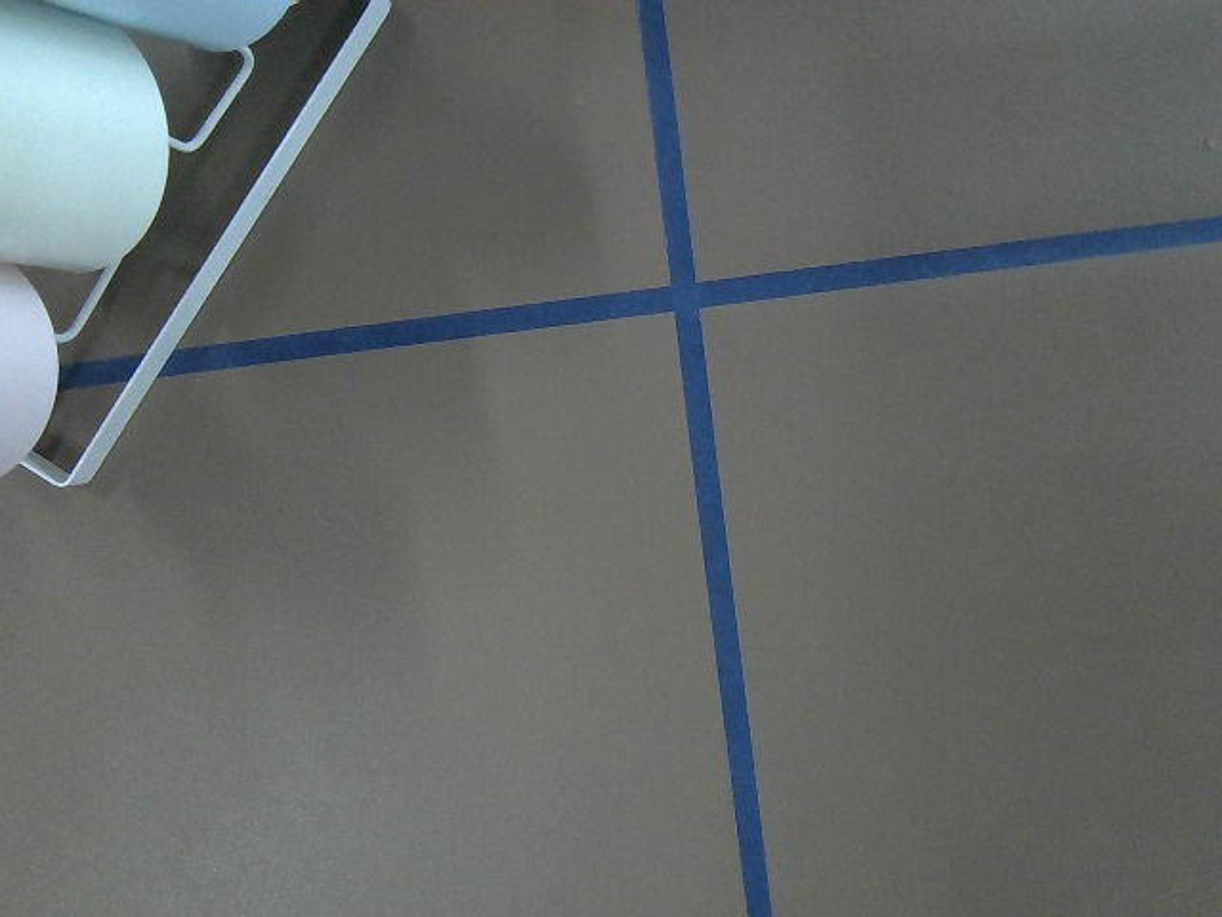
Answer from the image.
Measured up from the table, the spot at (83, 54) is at 11.1 centimetres.
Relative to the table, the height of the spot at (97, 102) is 11.0 centimetres.
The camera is 34.8 centimetres above the table.
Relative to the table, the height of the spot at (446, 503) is 0.0 centimetres.
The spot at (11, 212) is 11.7 centimetres above the table.
